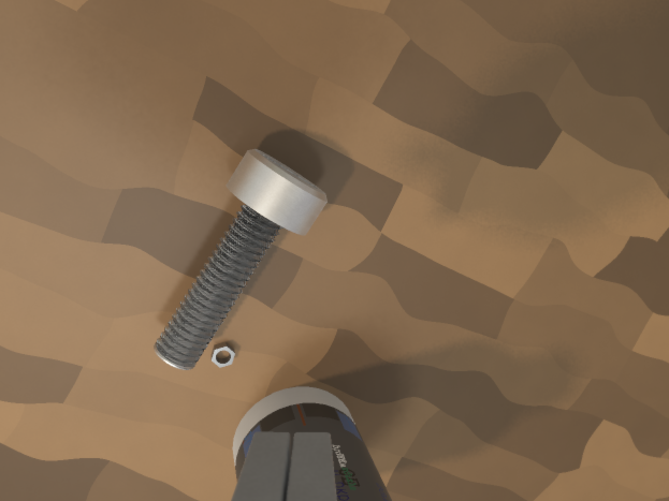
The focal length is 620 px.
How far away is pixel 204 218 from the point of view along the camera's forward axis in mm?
267

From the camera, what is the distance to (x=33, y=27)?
229 mm

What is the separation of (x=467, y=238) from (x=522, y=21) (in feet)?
0.334

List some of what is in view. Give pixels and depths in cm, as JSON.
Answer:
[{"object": "nut", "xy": [222, 360], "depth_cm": 28.7}, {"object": "bolt", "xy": [240, 251], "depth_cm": 24.8}]

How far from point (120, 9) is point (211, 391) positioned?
0.558 feet

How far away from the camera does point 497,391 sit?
0.335 m

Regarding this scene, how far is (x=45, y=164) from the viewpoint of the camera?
24.5 cm

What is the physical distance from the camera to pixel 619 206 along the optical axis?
0.317m

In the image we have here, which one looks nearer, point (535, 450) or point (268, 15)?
point (268, 15)

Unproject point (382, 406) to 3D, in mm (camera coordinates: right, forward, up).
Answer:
(25, 320, -81)

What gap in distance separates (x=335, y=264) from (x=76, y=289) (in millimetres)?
113

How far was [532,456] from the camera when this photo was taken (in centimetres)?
35.6

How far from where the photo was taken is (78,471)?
11.40 inches

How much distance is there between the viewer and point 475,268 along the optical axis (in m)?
0.307

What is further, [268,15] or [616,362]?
[616,362]

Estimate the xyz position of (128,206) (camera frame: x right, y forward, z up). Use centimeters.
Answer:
(-8.6, 25.7, 1.8)

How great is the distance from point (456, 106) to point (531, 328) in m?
0.127
